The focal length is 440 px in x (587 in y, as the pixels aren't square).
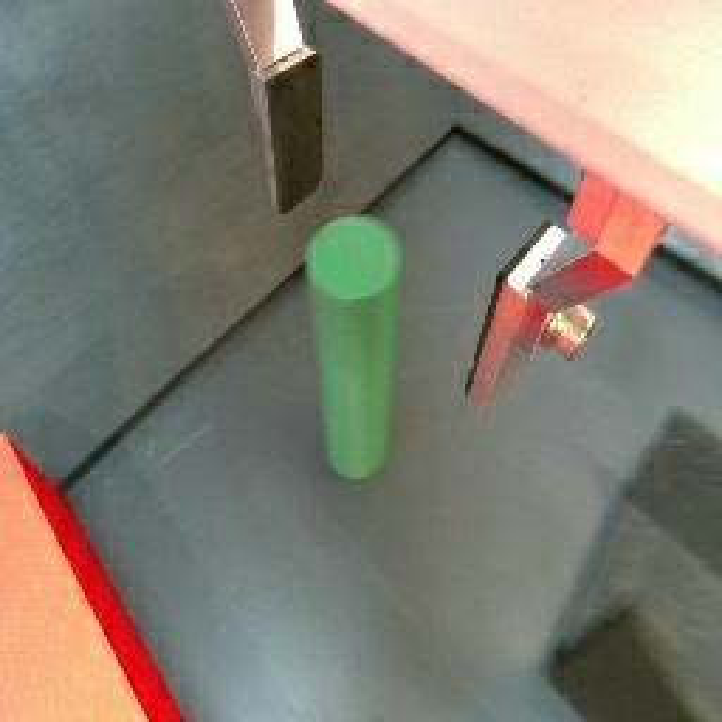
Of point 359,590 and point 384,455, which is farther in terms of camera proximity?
point 384,455

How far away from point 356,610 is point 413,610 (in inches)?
0.99

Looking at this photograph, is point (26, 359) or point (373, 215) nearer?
point (26, 359)

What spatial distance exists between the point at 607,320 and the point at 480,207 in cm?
10.6

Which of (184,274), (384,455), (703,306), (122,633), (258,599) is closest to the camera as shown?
(122,633)

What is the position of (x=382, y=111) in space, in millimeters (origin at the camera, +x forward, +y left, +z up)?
(319, -22, 138)

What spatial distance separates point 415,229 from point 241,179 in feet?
0.40

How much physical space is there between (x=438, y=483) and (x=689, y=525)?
11.3 cm

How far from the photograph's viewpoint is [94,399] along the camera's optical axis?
0.23 meters

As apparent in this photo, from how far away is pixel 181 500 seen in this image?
222 mm

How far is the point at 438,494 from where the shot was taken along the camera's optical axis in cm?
22.2

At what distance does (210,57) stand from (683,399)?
30.7cm

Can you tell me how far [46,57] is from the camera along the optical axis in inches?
8.38

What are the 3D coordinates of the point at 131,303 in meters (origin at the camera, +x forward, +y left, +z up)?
(0.234, 0.118, 0.024)

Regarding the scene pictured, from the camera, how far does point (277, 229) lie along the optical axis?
0.915 feet

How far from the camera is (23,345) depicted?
209mm

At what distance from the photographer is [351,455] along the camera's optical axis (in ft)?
0.69

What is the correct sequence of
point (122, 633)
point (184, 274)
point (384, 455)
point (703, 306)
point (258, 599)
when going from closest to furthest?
point (122, 633) → point (258, 599) → point (384, 455) → point (184, 274) → point (703, 306)

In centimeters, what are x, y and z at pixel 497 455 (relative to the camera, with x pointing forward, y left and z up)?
(23.2, -7.6, -3.6)

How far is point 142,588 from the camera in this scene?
20.2 cm

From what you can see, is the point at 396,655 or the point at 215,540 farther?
the point at 215,540

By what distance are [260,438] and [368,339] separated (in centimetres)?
10.1

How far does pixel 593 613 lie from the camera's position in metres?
0.19
